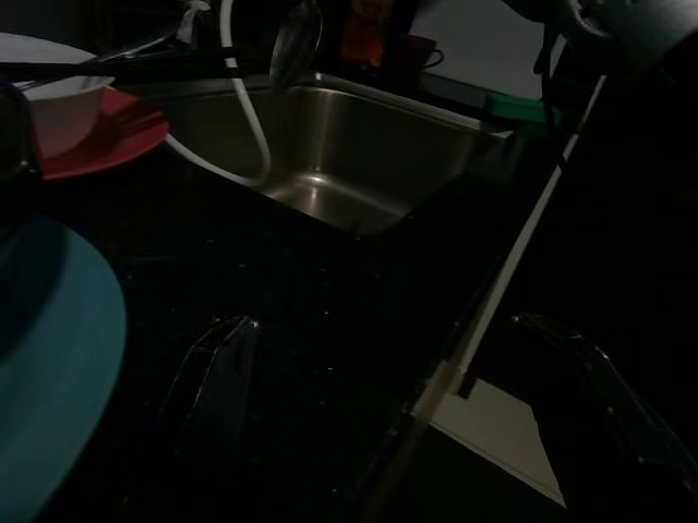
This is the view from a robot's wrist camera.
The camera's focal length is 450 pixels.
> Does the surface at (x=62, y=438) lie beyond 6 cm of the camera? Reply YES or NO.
YES
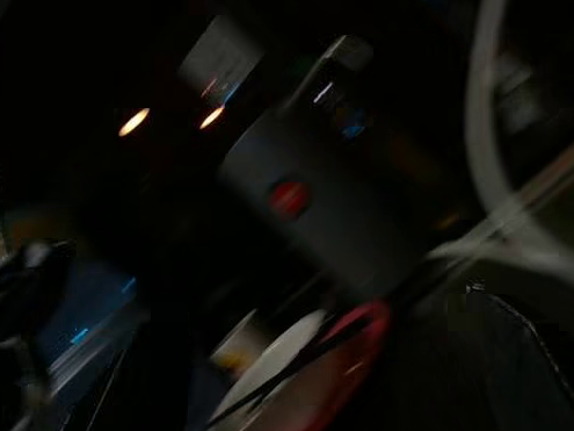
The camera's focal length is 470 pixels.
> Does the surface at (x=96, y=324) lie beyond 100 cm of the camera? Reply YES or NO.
NO
